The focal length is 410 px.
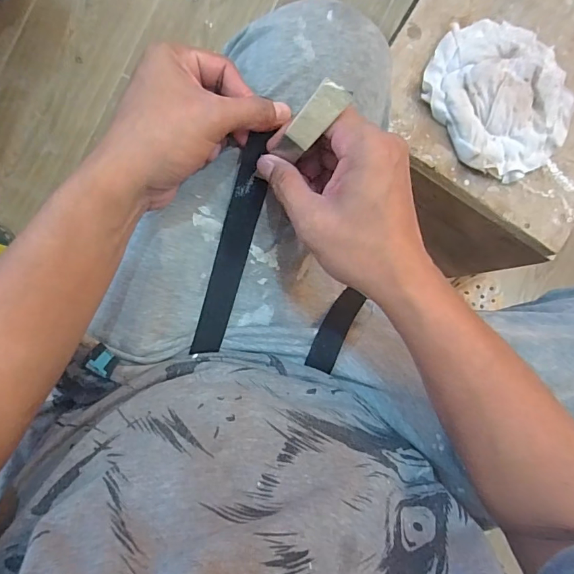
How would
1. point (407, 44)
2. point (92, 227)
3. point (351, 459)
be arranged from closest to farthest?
point (92, 227)
point (351, 459)
point (407, 44)

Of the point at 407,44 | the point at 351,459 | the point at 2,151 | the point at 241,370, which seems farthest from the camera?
the point at 2,151

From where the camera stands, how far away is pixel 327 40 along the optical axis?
1.001ft

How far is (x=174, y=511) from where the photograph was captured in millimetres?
228

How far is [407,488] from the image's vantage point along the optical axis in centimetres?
31.9

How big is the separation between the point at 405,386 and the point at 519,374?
104mm

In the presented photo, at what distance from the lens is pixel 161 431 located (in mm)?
261

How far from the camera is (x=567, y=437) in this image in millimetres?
276

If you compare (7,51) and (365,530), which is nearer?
(365,530)

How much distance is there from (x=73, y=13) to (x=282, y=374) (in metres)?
0.853

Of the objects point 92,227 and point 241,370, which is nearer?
point 92,227

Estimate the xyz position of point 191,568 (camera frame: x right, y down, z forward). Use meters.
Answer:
(-0.045, 0.133, 0.185)

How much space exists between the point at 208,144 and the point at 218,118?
17 millimetres

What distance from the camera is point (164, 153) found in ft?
0.830

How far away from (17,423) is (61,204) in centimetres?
14.5

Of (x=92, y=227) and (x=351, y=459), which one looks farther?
(x=351, y=459)

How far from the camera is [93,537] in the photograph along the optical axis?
203mm

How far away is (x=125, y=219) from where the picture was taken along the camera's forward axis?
26.8 cm

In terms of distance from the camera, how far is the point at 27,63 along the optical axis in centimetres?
77.8

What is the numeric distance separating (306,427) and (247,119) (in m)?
0.216

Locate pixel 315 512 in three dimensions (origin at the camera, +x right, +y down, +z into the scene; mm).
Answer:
(17, 135, 240)

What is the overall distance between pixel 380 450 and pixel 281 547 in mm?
119

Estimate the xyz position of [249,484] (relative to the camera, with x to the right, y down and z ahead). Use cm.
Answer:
(-2.3, 12.2, 24.6)
